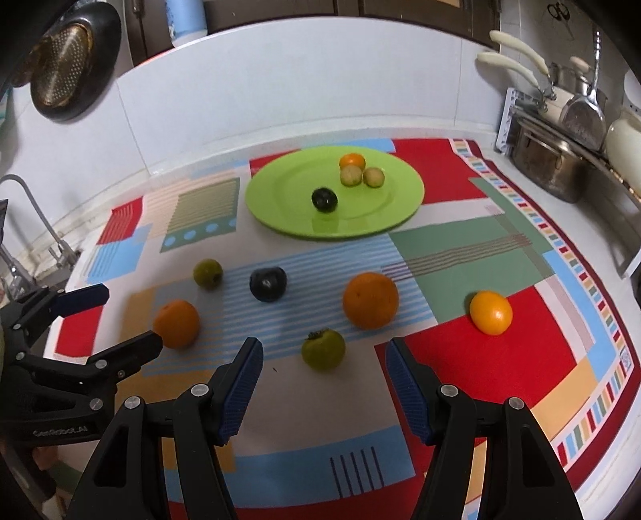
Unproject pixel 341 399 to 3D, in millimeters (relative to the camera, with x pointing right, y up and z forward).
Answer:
(11, -81, 147)

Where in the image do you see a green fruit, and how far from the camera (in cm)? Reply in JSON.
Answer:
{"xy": [207, 273], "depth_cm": 19.9}

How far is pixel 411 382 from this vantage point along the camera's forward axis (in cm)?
8.2

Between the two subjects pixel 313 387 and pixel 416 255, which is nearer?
pixel 313 387

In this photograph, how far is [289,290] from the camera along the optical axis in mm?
206

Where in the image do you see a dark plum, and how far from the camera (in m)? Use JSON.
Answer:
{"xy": [267, 283], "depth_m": 0.185}

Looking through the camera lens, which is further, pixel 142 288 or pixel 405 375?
pixel 142 288

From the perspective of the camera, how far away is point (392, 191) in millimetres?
276

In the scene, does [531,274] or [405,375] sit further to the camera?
[531,274]

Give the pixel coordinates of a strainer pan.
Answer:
(68, 64)

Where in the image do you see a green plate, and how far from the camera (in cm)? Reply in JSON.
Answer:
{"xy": [281, 192], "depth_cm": 29.3}

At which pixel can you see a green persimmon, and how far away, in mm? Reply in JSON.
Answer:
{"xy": [323, 349], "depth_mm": 147}

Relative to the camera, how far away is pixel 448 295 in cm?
19.1

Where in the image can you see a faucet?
(64,251)

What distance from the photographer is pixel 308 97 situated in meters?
0.309

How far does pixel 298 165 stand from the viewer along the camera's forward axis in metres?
0.329

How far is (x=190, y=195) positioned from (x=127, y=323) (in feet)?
0.731

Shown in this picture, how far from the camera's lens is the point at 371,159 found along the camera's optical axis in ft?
1.061

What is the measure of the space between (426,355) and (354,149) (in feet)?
1.015

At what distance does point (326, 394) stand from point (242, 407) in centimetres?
8.0

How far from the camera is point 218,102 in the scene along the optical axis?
0.920 feet

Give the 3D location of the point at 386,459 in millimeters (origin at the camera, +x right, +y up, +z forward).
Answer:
(38, -113, 118)

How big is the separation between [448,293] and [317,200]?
15.8 cm
